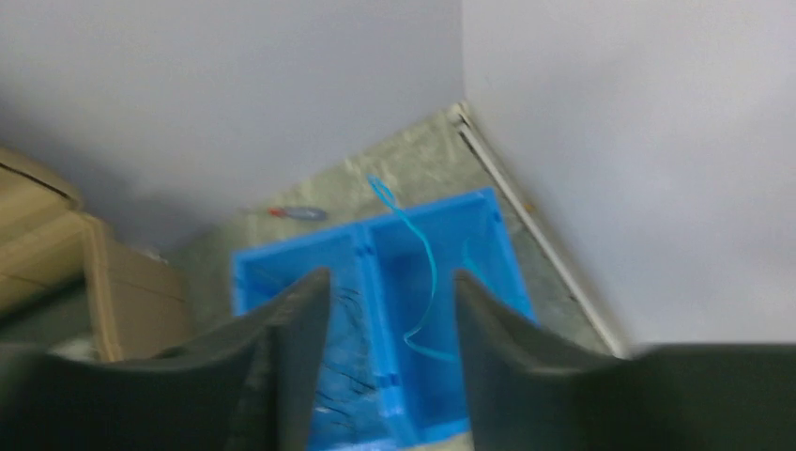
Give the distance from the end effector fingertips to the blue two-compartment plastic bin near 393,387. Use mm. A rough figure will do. The blue two-compartment plastic bin near 393,387 is 276 mm away.
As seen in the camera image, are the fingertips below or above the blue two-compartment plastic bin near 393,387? The fingertips appear above the blue two-compartment plastic bin near 393,387 in the camera image.
